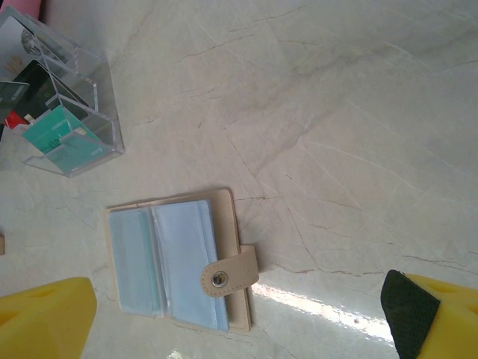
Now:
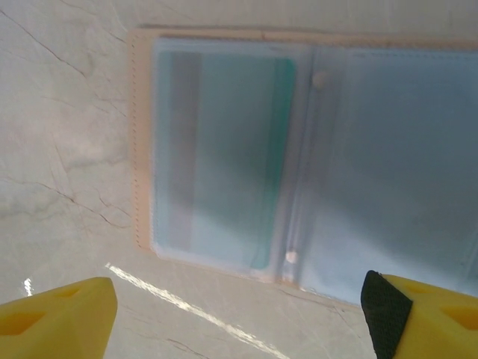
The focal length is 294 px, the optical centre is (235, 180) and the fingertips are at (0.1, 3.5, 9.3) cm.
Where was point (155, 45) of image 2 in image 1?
[108, 216]
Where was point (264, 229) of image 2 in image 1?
[153, 289]
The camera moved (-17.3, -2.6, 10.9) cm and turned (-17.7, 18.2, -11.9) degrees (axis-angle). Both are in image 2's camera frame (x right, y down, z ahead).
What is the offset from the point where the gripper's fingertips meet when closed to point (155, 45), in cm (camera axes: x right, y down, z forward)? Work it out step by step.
In image 1: (108, 216)
Lens distortion: small
With the camera's turn undone = (108, 216) rotated by (17.7, -18.2, 11.9) degrees = (-27, 76)
Parallax in x = -27 - 155 = -182 px
Pixels from centre = -27 - 235 = -262 px
Depth = (focal length * move right - pixels from centre * move ahead) / parallax = (294 * (-17.3) - (-262) * 10.9) / (-182) = (-5086.2 - (-2855.8)) / (-182) = -2230.4 / (-182) = 12.3 cm
Right of the camera = (x - centre x) * depth / focal length = (155 - 235) * 12.3 / 294 = -3.3 cm
Down from the camera = (y - centre y) * depth / focal length = (45 - 180) * 12.3 / 294 = -5.6 cm
From the fingertips = (right, down, depth) - fingertips = (-3.3, -5.6, 12.3) - (0.1, 3.5, 9.3) = (-3.4, -9.1, 3.0) cm
Would closing now pinch that exact spot? no
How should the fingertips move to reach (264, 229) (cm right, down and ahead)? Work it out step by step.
In image 1: (153, 289)
Lens distortion: small
With the camera's turn undone = (153, 289) rotated by (17.7, -18.2, 11.9) degrees = (33, 172)
Parallax in x = 33 - 264 = -231 px
Pixels from centre = 33 - 235 = -202 px
Depth = (focal length * move right - pixels from centre * move ahead) / parallax = (294 * (-17.3) - (-202) * 10.9) / (-231) = (-5086.2 - (-2201.8)) / (-231) = -2884.4 / (-231) = 12.5 cm
Right of the camera = (x - centre x) * depth / focal length = (264 - 235) * 12.5 / 294 = 1.2 cm
Down from the camera = (y - centre y) * depth / focal length = (229 - 180) * 12.5 / 294 = 2.1 cm
From the fingertips = (right, down, depth) - fingertips = (1.2, 2.1, 12.5) - (0.1, 3.5, 9.3) = (1.1, -1.4, 3.2) cm
Would closing now pinch that exact spot? no
